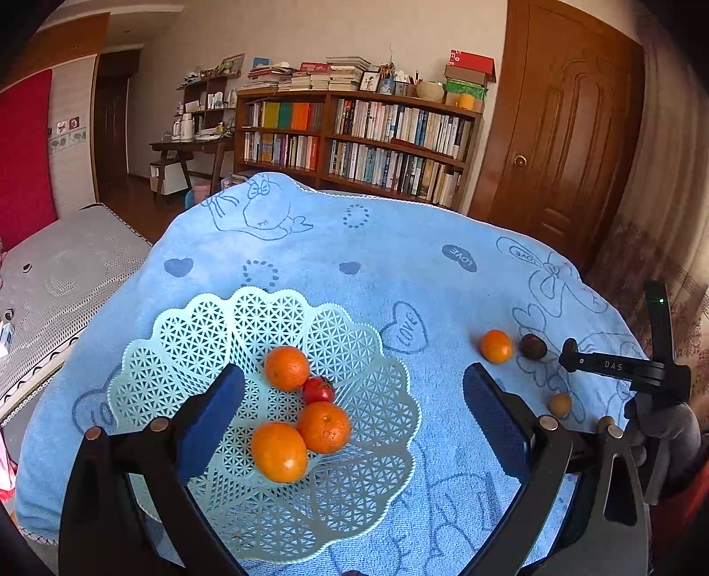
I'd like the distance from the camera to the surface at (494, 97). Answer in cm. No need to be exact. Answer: Maybe 103 cm.
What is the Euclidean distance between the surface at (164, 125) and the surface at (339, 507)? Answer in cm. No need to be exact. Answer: About 410 cm apart.
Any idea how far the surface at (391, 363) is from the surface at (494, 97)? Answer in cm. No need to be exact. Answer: It's about 154 cm.
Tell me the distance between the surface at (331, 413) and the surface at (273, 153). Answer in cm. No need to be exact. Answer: My estimate is 189 cm.
